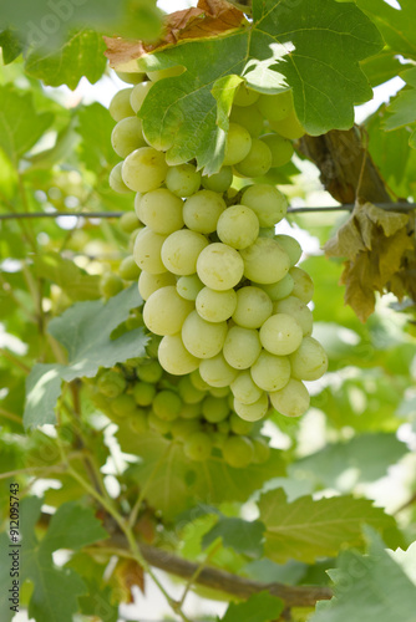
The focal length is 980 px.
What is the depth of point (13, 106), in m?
0.767
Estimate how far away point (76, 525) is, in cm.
65.0
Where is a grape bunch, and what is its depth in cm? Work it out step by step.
Position in the image: (222, 258)
Opposite edges: (157, 76), (264, 414)
Size in pixels = sqrt((264 - 157)^2 + (414 - 76)^2) = 355 px
Physical size ≈ 17.5 cm
Distance from the camera = focal length * physical size / size in pixels = 980 * 17.5 / 355 = 48.3 cm
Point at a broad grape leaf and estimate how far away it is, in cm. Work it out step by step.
Position in the image: (315, 525)
Opposite edges: (267, 529), (392, 519)
Size in pixels = sqrt((392 - 267)^2 + (529 - 519)^2) = 125 px
Physical size ≈ 8.7 cm
Distance from the camera = focal length * physical size / size in pixels = 980 * 8.7 / 125 = 68.2 cm
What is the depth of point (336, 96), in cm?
49.3
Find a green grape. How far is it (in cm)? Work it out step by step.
Position in the image: (166, 311)
Opposite edges: (151, 330), (178, 294)
Size in pixels = sqrt((178 - 151)^2 + (330 - 294)^2) = 45 px
Physical size ≈ 2.2 cm
Distance from the camera = focal length * physical size / size in pixels = 980 * 2.2 / 45 = 47.9 cm
